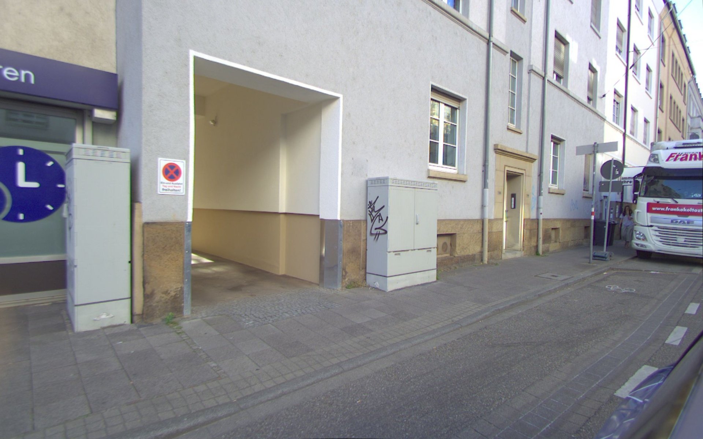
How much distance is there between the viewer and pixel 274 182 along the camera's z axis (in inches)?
286

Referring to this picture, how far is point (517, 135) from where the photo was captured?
10.5 metres

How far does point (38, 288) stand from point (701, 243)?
602 inches

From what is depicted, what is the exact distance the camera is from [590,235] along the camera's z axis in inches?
608

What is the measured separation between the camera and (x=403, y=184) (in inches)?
245

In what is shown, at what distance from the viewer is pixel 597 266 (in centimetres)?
920

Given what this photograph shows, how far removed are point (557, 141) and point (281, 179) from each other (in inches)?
435

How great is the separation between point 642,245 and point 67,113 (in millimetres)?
14797

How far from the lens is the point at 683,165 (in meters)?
10.9

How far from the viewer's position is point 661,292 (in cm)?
679

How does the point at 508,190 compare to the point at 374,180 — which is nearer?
the point at 374,180

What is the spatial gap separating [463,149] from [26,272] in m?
8.17

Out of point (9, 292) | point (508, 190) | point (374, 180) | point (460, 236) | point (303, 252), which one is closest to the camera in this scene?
point (9, 292)

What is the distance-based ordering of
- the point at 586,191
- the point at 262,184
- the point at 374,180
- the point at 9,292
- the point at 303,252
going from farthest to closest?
the point at 586,191 > the point at 262,184 > the point at 303,252 > the point at 374,180 > the point at 9,292

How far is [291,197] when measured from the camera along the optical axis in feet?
23.1

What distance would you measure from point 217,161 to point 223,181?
2.10ft

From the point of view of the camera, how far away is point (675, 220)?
10851mm

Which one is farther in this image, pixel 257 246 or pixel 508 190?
pixel 508 190

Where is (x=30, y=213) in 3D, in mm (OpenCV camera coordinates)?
(-3974, -16, 4570)

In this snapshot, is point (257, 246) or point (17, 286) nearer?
point (17, 286)

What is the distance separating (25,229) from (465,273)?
724cm

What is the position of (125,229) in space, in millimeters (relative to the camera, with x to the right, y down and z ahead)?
(-2447, 150, 4021)

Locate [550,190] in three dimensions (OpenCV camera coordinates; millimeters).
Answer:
(6807, -792, 12135)
